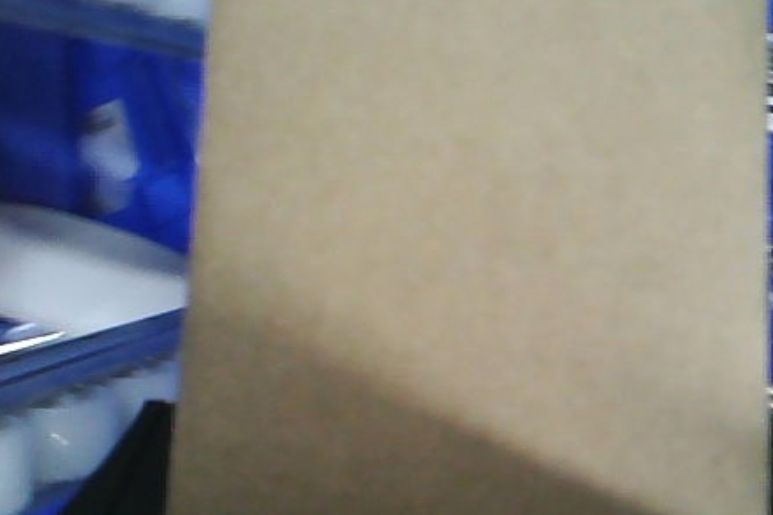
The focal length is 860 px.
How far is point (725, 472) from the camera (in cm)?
8.3
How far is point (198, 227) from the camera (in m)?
0.09
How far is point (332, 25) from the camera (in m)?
0.09
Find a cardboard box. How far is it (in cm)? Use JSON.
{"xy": [480, 250], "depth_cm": 8.5}
